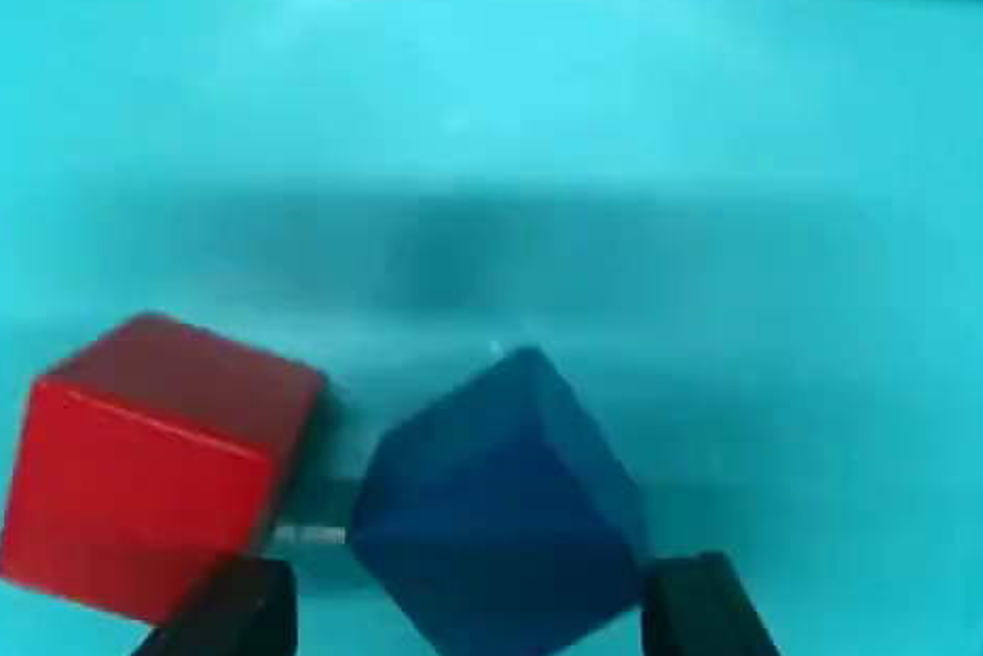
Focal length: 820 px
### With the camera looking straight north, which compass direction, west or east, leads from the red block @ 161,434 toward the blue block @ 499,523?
east

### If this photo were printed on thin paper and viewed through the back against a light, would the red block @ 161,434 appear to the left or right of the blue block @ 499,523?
right

